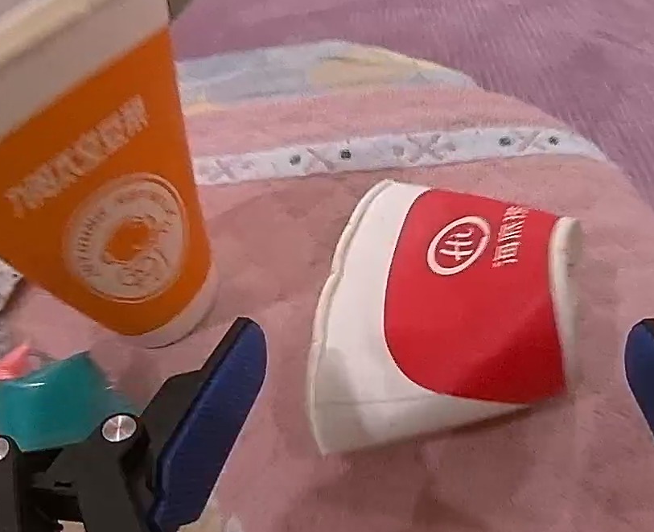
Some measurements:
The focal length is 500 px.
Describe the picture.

A gripper with blue pads is near a red and white paper cup lying on its side on pink fabric, with an orange and white cup and a teal object to the left.

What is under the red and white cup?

Pink fabric

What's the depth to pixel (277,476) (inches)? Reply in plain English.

The camera is 5.6 inches from pixel (277,476).

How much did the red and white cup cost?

The photo doesn't show what the cup cost, so I can't tell.

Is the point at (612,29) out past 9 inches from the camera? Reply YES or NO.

YES

